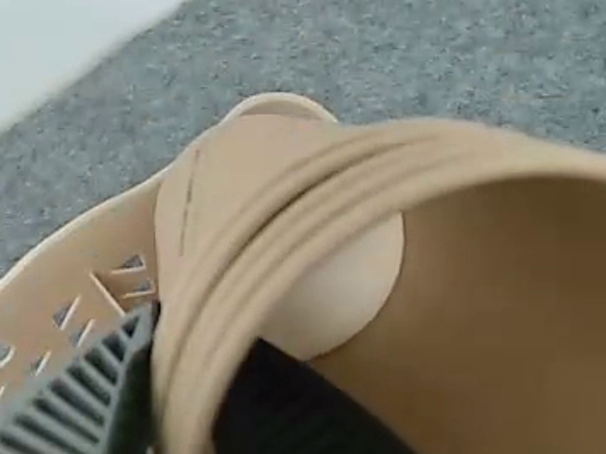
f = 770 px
How far from the camera would you say the spot at pixel (65, 84) is? No need to be exact.
0.44m
Tell me which of the spot at pixel (4, 345) and the spot at pixel (43, 84) sits nearer to the lens.
the spot at pixel (4, 345)
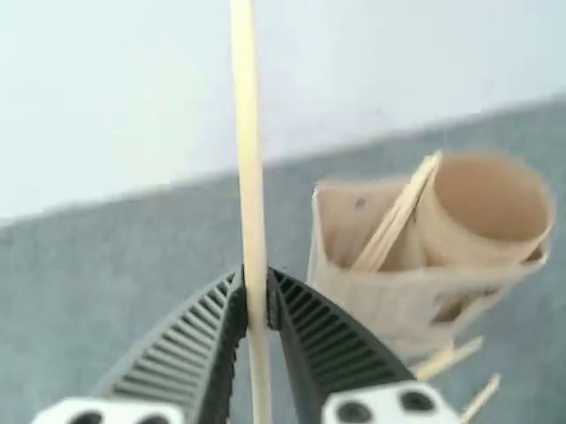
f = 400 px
How far from the camera would you say the spot at pixel (388, 264) is? No need to be exact.
0.32m
Tell me which of the spot at pixel (127, 272) and the spot at pixel (175, 372) sits nearer to the lens.
the spot at pixel (175, 372)
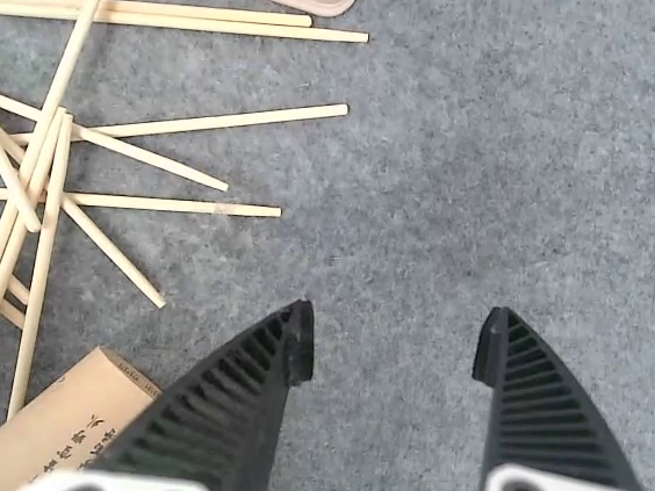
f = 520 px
How far from the camera would you say the grey mat near (531, 128) is? No need to be exact.
0.30m
Tell me which of the spot at pixel (166, 484) and the spot at pixel (441, 144) sits nearer to the lens.
the spot at pixel (166, 484)
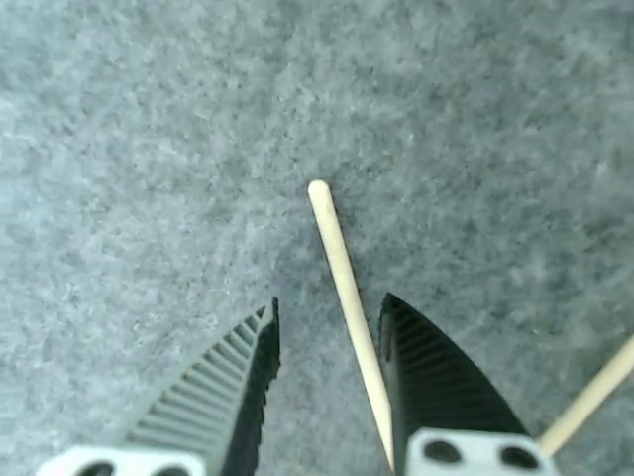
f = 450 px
How far from the camera would you say the pale round wooden chopstick near (349, 308) is? No need to be exact.
0.13m
